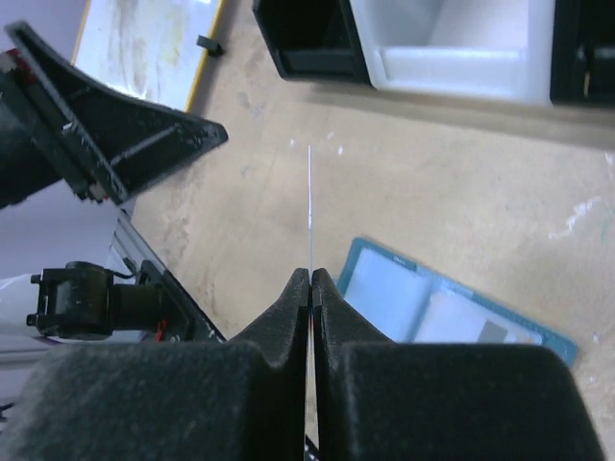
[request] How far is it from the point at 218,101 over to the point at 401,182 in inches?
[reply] 13.2 in.
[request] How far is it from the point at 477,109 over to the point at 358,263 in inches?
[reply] 5.3 in.
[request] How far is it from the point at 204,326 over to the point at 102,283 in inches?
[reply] 5.3 in.
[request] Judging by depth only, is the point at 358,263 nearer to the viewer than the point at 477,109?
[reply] No.
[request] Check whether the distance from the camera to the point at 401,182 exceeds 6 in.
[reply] Yes.
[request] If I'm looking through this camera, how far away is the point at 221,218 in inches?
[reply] 18.2 in.
